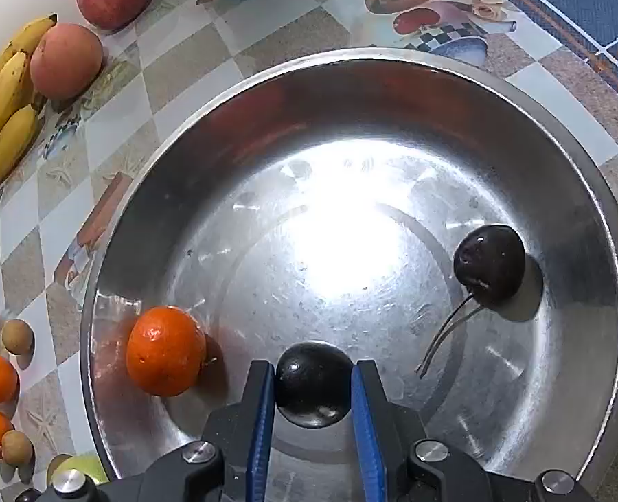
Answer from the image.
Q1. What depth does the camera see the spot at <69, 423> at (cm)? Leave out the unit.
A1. 21.7

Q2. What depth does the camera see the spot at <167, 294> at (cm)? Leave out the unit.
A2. 20.9

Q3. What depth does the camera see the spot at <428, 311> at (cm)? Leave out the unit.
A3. 15.9

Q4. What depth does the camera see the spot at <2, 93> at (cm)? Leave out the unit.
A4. 30.1

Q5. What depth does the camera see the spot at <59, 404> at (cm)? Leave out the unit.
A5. 22.5

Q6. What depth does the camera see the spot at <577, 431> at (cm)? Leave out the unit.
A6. 10.5

